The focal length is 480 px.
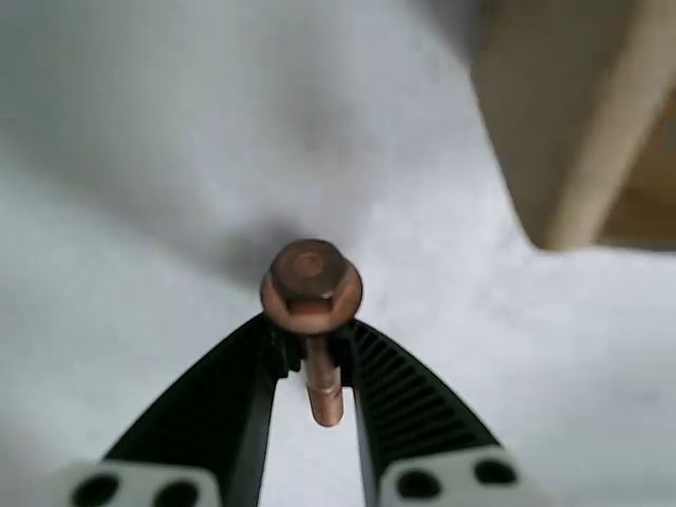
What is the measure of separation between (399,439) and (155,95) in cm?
7.8

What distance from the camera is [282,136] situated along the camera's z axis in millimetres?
94

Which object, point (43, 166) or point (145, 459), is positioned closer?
point (145, 459)

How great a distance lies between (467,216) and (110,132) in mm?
77

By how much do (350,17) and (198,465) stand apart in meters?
0.078

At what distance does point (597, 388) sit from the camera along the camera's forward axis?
13.3cm

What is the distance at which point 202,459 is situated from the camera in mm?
81

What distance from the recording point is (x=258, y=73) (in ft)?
0.285

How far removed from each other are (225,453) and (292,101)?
0.209 feet

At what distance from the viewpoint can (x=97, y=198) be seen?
113 millimetres

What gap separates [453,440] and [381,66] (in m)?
0.066

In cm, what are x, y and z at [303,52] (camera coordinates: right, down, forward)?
(-0.5, -3.4, 8.3)

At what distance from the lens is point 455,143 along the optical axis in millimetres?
91

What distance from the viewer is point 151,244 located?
0.395 ft

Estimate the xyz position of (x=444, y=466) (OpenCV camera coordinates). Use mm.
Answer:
(18, 34, 75)

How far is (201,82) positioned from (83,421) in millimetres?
150

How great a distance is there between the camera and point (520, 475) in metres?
0.073

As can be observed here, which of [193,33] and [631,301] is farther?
[631,301]

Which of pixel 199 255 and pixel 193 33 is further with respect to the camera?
pixel 199 255

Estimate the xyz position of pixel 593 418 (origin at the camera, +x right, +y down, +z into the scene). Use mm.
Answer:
(77, 50, 142)

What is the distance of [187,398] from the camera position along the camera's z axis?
95 millimetres
